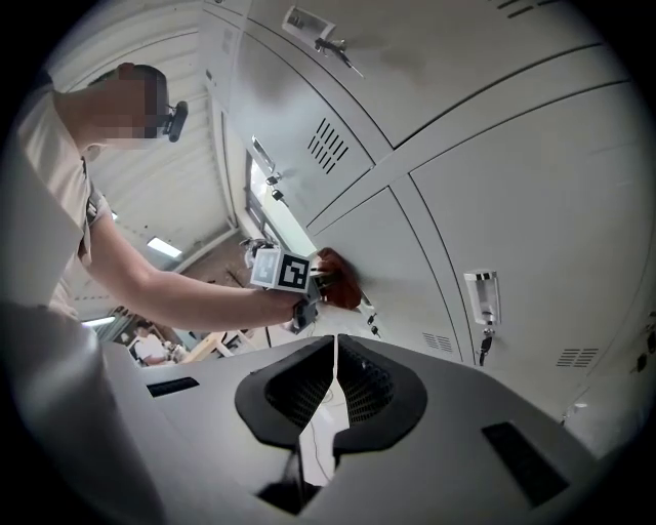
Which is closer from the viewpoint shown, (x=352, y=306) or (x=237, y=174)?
(x=352, y=306)

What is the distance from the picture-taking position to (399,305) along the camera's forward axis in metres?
0.301

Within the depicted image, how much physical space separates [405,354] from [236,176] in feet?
11.561

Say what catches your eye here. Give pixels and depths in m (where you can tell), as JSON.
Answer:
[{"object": "doors", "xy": [491, 133]}, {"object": "cloth", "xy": [346, 294], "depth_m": 0.381}]

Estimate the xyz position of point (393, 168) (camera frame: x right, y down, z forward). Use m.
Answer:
(0.071, -0.103, 0.151)

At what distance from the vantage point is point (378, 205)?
7.72 inches

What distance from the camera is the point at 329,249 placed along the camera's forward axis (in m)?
0.354

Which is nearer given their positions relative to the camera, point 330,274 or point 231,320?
point 231,320

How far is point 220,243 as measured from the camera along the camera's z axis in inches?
149.81

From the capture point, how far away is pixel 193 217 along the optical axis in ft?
8.916

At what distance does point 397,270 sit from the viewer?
246 mm

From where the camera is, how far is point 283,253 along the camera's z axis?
0.786 feet

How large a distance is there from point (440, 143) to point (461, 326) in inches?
10.75

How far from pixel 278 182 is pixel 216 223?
4.422 meters

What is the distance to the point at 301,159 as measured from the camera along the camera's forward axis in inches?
9.30

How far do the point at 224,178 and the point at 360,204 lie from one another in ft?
11.049

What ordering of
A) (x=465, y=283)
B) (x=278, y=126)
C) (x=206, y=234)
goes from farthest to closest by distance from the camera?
1. (x=206, y=234)
2. (x=278, y=126)
3. (x=465, y=283)

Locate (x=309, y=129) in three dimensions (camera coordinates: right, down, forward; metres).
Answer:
(-0.030, -0.195, 0.188)
